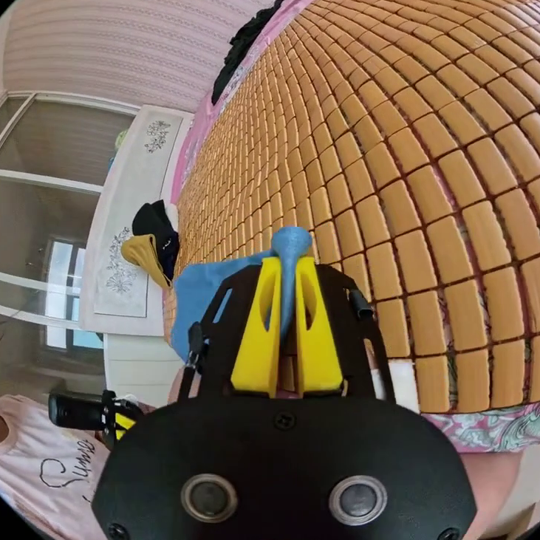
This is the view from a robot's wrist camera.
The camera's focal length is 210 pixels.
the surface at column 349, row 357 to the surface at column 441, row 269 dist (mm): 92
depth of the surface at column 441, row 269 (mm): 101
the surface at column 113, row 268 minus the surface at column 416, row 303 depth (mm): 1004
the surface at column 446, row 281 camera depth (mm): 97
